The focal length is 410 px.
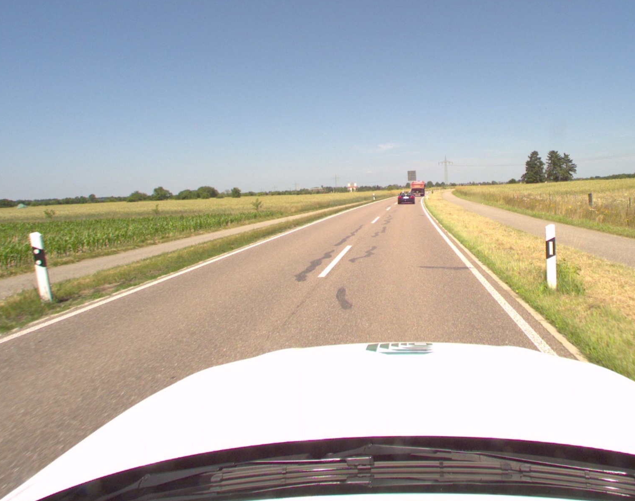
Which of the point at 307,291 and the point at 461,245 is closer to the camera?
the point at 307,291

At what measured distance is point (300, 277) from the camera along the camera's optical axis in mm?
7592

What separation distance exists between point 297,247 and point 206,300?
534cm

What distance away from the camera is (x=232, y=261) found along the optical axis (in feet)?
31.7

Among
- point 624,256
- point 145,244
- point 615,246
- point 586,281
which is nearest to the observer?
point 586,281

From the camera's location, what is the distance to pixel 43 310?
6.46 meters

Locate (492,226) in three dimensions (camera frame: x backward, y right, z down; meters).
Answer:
(-16.53, 7.51, -0.95)

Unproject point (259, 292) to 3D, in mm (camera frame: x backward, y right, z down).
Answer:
(-6694, -817, 597)

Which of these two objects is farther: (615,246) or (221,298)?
(615,246)

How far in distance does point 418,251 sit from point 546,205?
19.1 m

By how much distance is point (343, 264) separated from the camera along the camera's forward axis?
8.65 m

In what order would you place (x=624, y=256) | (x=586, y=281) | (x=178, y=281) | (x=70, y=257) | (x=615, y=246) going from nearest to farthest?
(x=586, y=281) → (x=178, y=281) → (x=624, y=256) → (x=615, y=246) → (x=70, y=257)

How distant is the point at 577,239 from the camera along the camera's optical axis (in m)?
12.4

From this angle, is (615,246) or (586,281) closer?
(586,281)

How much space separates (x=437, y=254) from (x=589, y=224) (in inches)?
408

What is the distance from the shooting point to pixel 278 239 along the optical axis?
13.7 meters

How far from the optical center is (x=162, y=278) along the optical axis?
8188mm

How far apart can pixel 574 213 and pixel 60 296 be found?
69.7ft

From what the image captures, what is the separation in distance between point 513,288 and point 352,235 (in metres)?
8.24

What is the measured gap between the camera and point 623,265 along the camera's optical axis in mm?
7738

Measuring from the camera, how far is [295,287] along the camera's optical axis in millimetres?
6844

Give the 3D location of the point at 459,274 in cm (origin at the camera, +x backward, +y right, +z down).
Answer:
(-712, 256, 43)

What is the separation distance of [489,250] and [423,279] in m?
3.05
